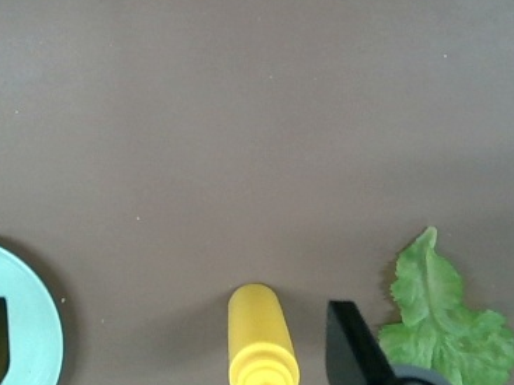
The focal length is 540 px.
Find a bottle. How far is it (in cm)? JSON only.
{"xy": [261, 346], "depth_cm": 36.8}
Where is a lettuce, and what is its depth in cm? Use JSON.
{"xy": [448, 331], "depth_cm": 48.3}
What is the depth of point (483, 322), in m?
0.483
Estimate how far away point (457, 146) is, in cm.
49.2
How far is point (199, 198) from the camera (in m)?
0.502
